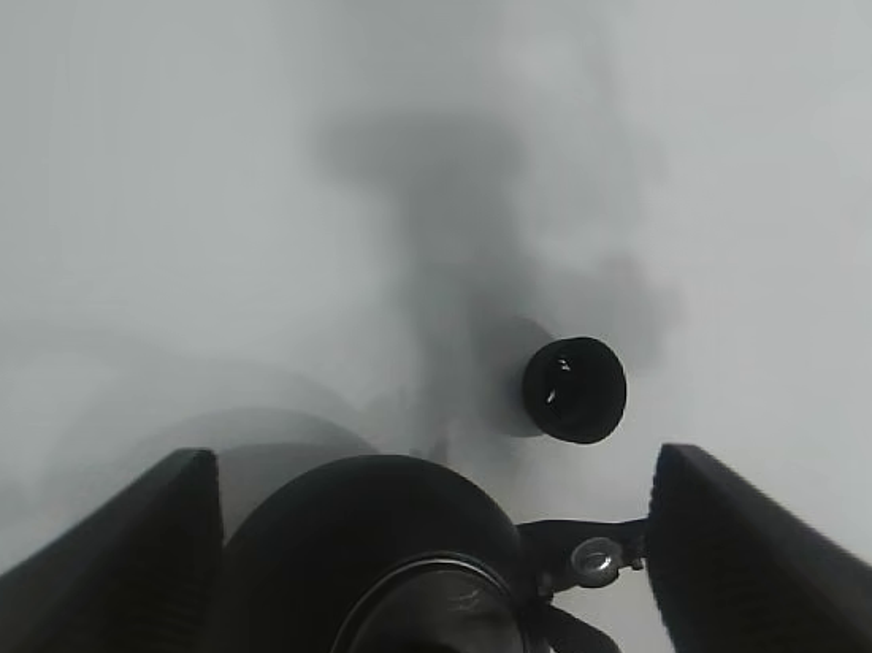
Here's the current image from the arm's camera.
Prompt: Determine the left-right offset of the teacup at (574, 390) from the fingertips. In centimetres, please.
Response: right 7.5

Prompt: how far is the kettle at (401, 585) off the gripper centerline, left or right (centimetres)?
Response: left 0.8

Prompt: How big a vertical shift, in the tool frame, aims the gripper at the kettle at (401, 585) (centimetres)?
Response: down 10.7

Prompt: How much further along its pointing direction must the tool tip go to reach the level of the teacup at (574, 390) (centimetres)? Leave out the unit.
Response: 24.4

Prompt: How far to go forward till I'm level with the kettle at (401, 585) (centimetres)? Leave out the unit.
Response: 10.6

